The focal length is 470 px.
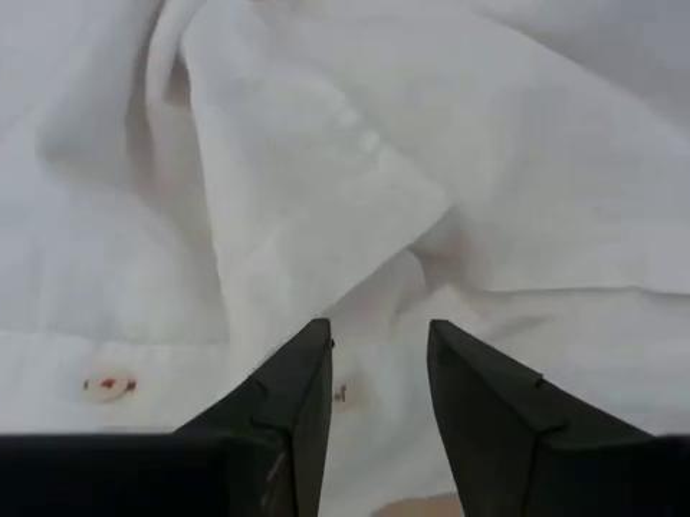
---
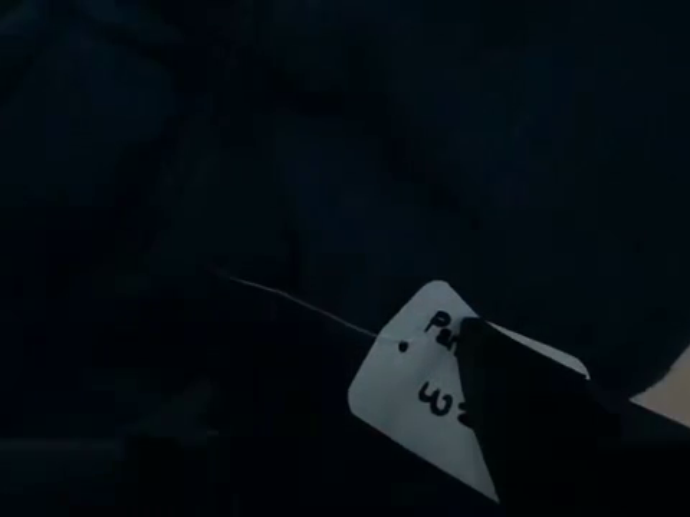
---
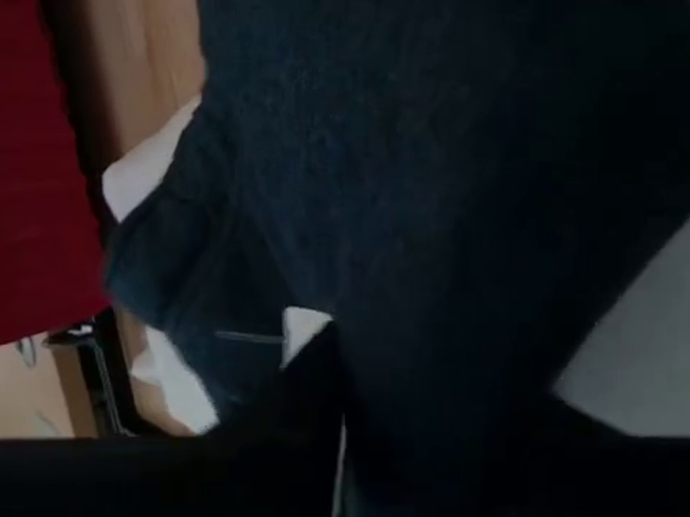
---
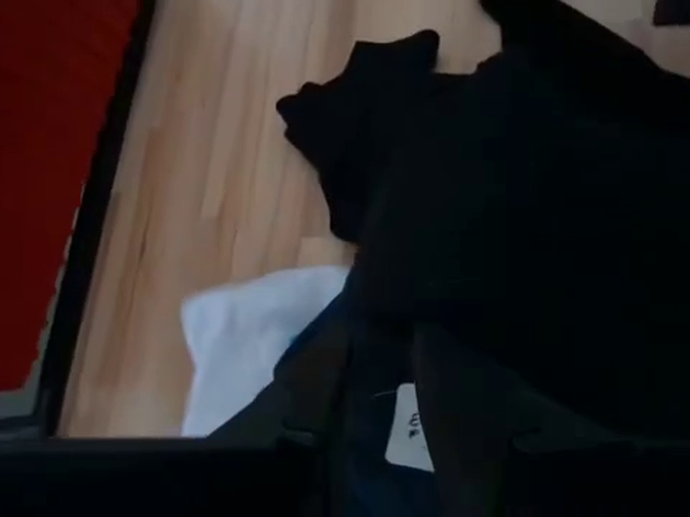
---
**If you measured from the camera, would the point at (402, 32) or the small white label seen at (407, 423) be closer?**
The small white label seen at (407, 423) sits closer.

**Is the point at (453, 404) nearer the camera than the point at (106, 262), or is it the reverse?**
the point at (453, 404)

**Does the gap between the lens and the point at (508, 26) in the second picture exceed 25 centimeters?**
nope

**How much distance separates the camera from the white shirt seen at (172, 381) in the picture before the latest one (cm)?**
Somewhere near 27.6 centimeters.

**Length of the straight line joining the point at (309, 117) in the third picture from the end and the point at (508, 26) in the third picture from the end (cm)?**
Best guess: 6.2 centimeters.

